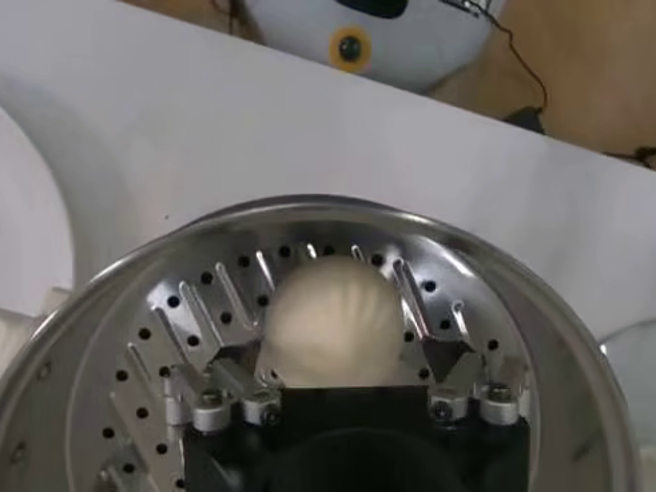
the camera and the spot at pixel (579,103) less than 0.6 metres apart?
No.
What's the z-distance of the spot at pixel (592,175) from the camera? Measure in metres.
0.410 metres.
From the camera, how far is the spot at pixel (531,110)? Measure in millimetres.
1145 millimetres.
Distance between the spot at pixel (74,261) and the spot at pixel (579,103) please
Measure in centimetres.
128.3 centimetres.
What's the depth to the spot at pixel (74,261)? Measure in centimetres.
36.2 centimetres.
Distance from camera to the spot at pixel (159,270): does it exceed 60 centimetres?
No.
